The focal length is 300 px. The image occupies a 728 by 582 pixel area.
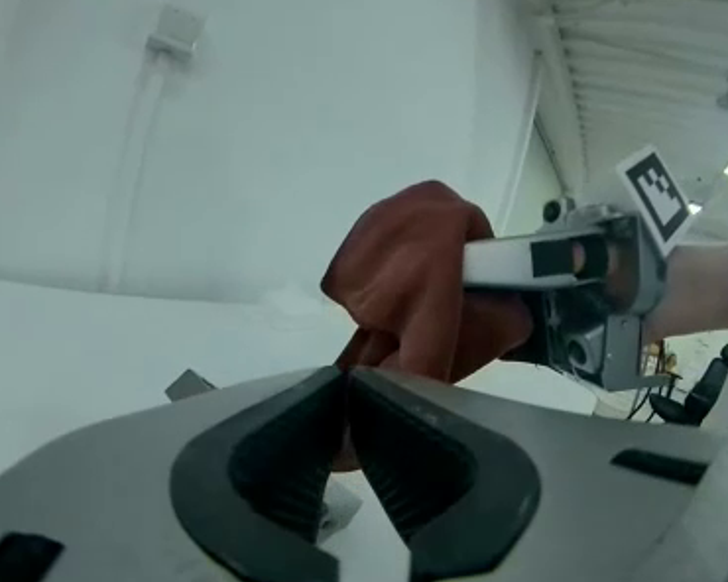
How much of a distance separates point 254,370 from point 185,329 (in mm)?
147

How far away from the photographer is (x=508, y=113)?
1462 mm

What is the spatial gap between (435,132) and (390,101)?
0.295 meters

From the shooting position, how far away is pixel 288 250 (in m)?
0.726

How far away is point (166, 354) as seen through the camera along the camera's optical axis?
1.258ft

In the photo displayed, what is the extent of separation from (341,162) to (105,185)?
1.815ft

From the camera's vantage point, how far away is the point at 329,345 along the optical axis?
575 mm

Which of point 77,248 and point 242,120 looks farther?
point 242,120

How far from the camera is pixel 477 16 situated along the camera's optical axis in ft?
2.972

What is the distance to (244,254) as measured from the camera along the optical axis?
2.106ft

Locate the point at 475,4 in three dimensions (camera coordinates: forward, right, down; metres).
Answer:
(0.864, 0.513, -1.176)

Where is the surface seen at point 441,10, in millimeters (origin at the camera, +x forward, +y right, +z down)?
(752, 306, -972)

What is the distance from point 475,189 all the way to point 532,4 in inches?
47.48

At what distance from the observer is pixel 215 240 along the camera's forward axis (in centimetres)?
57.8

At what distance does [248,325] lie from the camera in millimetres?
545

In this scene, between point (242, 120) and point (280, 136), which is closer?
point (242, 120)

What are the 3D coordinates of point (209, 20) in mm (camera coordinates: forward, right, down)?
(361, -285, -493)

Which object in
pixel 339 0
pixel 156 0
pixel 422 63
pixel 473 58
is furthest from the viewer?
pixel 473 58

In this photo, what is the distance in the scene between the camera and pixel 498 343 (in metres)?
0.174

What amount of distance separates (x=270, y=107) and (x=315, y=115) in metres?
0.124

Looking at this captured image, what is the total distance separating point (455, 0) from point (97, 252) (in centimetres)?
139.1

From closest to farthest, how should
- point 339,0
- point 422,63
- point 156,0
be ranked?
point 156,0 → point 339,0 → point 422,63

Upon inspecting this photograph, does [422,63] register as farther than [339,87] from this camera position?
Yes
